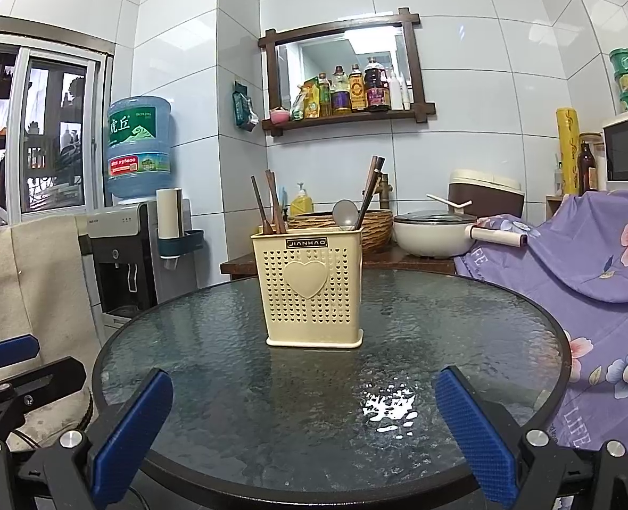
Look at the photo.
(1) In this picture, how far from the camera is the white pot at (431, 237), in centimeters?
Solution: Somewhere near 93.5cm.
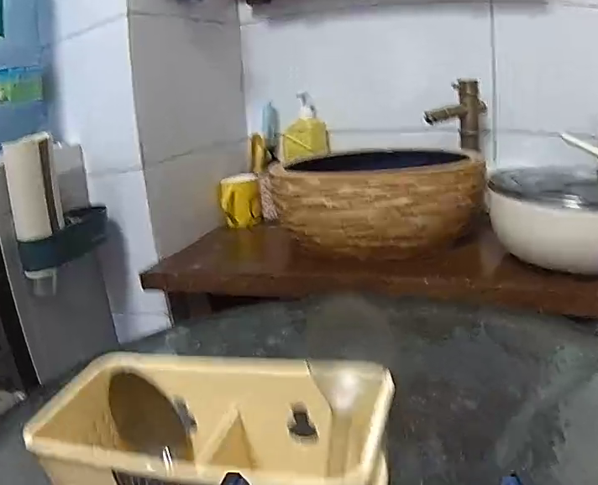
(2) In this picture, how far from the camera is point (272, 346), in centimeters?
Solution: Somewhere near 58.1cm.
